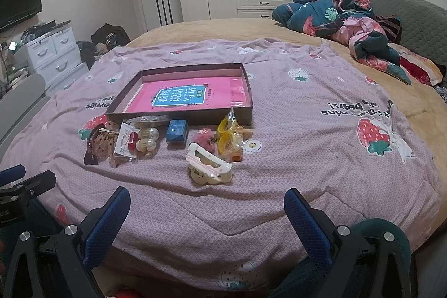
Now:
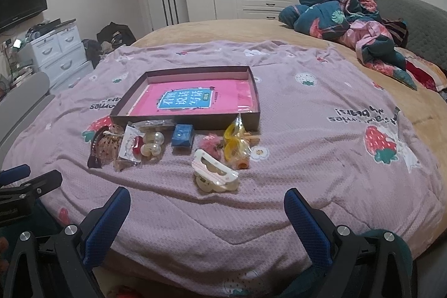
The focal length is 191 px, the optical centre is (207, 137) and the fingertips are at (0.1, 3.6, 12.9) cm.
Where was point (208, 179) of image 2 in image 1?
[202, 171]
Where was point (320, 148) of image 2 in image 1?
[313, 140]
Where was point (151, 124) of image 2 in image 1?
[145, 120]
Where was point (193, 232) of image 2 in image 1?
[188, 224]
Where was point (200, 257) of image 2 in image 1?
[196, 249]
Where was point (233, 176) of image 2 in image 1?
[226, 168]
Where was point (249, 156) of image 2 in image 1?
[242, 148]
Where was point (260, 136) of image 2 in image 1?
[254, 130]
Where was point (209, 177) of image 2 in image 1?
[203, 170]
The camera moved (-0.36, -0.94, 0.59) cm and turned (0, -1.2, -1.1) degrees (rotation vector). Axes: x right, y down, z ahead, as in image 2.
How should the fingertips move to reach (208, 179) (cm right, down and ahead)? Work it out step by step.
Same point in image 1: (202, 171)
Lens distortion: small
With the camera's turn undone = (202, 171) rotated by (0, 1.2, 1.1) degrees = (205, 171)
Disparity in y = 171 - 179 = -8 px, too small to triangulate
Estimated depth ≈ 24.4 cm
Right of the camera = (x - centre x) · depth / focal length = (208 - 207) · 24.4 / 191 = 0.1 cm
Down from the camera = (y - centre y) · depth / focal length = (179 - 137) · 24.4 / 191 = 5.4 cm
From the fingertips = (right, down, depth) - fingertips = (0.1, 5.4, 24.4) - (0.1, 3.6, 12.9) = (0.0, 1.8, 11.5) cm
If I closed now, would that point be between the fingertips? no
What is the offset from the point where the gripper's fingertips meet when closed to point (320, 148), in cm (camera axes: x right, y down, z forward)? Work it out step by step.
Same point in image 1: (313, 140)
Lens distortion: too large to triangulate
Estimated depth ≈ 27.6 cm
Right of the camera ≈ 18.9 cm
Down from the camera ≈ 1.9 cm
From the fingertips = (right, down, depth) - fingertips = (18.9, 1.9, 27.6) - (0.1, 3.6, 12.9) = (18.8, -1.7, 14.7) cm
If I closed now, would that point be between the fingertips? no
